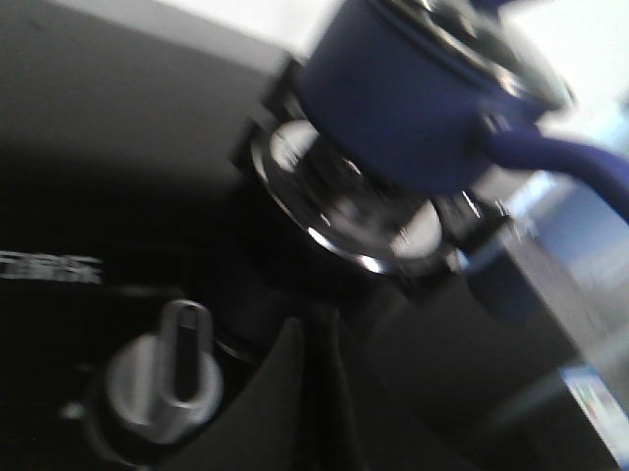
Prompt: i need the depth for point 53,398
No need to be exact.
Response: It's about 19 centimetres away.

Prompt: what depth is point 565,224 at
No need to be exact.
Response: Roughly 47 centimetres.

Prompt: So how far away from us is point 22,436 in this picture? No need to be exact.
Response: About 17 centimetres.

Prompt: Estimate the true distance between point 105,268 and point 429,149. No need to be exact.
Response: Approximately 18 centimetres.

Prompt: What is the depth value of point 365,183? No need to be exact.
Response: Approximately 32 centimetres.

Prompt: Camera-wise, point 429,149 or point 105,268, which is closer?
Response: Should be point 105,268.

